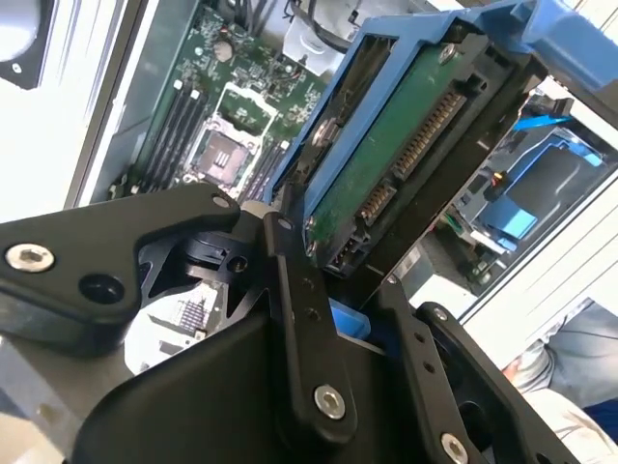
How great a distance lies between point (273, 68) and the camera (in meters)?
0.441

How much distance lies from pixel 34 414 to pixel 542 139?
0.419 meters

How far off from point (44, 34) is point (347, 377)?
55.0 cm

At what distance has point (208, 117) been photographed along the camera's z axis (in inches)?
18.17

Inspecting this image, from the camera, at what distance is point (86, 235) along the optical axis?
0.075m

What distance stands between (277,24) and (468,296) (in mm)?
369

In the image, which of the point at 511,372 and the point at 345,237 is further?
the point at 511,372

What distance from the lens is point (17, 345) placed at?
61 mm

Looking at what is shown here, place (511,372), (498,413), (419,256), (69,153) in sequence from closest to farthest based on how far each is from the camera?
(498,413) < (419,256) < (69,153) < (511,372)

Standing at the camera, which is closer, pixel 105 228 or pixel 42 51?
pixel 105 228

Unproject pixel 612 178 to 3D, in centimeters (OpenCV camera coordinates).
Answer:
(27.6, -4.7, 34.2)

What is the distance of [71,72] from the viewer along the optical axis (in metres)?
0.471

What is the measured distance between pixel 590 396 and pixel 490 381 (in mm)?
1278

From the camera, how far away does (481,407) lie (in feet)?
0.312

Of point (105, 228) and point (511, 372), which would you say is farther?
point (511, 372)

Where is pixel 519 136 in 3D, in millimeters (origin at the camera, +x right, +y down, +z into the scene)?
(203, -89, 363)

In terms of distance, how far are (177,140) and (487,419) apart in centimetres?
46.0

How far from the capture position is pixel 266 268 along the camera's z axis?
0.321ft

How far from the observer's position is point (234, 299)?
0.110 metres

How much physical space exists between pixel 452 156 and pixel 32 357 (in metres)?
0.098

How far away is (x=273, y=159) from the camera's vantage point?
1.608ft

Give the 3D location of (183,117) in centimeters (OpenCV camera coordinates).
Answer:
(-14.9, -13.6, 46.0)

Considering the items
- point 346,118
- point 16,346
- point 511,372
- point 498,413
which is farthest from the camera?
point 511,372
